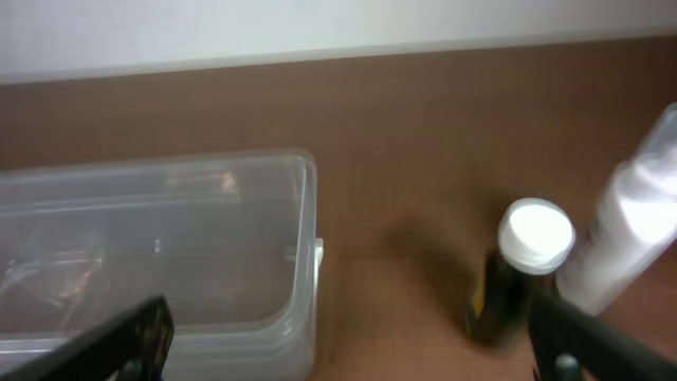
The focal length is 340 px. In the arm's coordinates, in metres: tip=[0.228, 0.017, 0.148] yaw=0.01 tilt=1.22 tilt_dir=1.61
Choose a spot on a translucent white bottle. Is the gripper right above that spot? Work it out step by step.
Translucent white bottle: pixel (633, 232)
Where the gripper would land: below the image
Error right in the image ≈ 0.156 m
Error up in the image ≈ 0.073 m
Image right, in the arm's axes = (cos(yaw), sin(yaw)) = (cos(0.01), sin(0.01)) = (1.000, 0.010)
Image up, in the arm's axes = (-sin(yaw), cos(yaw)) = (-0.010, 1.000)
Move = error right × image right + error up × image up = 0.156 × (1.000, 0.010) + 0.073 × (-0.010, 1.000) = (0.155, 0.075) m
Target = tip + move = (0.228, 0.017) + (0.155, 0.075) = (0.383, 0.092) m
Distance to move = √(0.155² + 0.075²) = 0.172 m
Lined up (within 0.02 m)? 0.172 ≥ 0.02, so no
